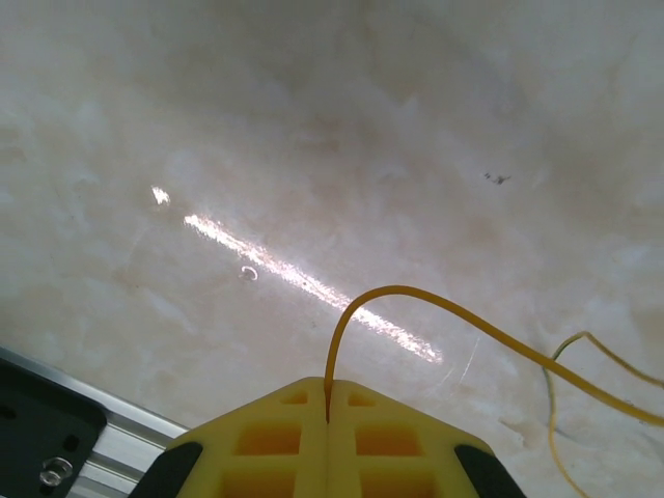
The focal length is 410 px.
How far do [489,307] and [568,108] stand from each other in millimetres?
84

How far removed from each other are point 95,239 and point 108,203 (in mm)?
17

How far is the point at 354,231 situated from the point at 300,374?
72 mm

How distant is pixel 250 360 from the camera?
185 millimetres

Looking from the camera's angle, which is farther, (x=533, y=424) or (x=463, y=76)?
(x=533, y=424)

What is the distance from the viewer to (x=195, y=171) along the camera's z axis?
0.154 metres

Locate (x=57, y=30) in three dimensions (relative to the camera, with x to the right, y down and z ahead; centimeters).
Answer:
(-9.1, -7.5, 13.7)

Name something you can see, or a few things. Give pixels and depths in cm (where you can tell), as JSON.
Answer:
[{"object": "table", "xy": [311, 125], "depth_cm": 14.9}, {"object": "yellow cable", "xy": [446, 303]}]

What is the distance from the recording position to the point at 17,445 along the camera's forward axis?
0.201m

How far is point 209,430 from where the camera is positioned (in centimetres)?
6.9

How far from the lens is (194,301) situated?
0.174 metres

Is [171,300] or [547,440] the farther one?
[547,440]

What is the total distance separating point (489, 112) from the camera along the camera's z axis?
148mm

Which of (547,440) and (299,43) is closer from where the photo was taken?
(299,43)

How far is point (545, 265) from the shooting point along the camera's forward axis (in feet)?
0.557

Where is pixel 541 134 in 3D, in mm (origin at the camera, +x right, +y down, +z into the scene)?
(80, -44, 151)

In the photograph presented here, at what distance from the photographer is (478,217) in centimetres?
16.2

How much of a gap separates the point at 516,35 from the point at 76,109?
0.516ft
